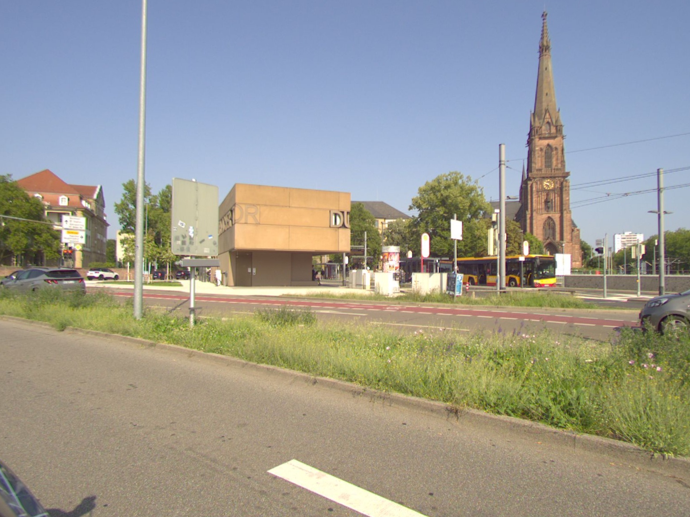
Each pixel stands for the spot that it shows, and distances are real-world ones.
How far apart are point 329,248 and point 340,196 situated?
164 inches

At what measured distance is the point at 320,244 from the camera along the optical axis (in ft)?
114

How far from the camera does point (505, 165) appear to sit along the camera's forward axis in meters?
20.3

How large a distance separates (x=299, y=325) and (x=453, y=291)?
1003 cm

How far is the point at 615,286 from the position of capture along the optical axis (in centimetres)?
4048

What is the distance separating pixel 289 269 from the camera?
37.5 meters

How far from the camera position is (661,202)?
24515 millimetres

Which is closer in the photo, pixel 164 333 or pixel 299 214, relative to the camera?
pixel 164 333

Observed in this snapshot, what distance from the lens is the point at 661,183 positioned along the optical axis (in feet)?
80.3

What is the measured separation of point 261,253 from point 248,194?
4.75m

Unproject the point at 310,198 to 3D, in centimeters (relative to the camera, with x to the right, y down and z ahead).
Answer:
(-271, -459, 3464)

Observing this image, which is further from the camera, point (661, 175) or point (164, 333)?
point (661, 175)

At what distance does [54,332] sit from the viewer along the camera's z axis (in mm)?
10525

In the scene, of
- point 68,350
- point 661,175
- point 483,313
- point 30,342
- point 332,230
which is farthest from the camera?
point 332,230

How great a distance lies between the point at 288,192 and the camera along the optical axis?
34.0 m

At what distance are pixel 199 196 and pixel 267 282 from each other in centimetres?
2714

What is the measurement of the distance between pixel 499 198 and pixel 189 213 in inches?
585

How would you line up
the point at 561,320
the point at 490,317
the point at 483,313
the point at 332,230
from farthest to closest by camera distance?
the point at 332,230, the point at 483,313, the point at 490,317, the point at 561,320

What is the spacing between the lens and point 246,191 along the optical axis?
32.9 metres

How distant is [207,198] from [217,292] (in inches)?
876

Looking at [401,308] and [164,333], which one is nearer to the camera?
[164,333]

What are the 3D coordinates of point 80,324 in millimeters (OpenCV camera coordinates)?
(-5923, 1442, 10066)

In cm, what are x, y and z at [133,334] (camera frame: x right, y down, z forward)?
(-410, 144, 872)
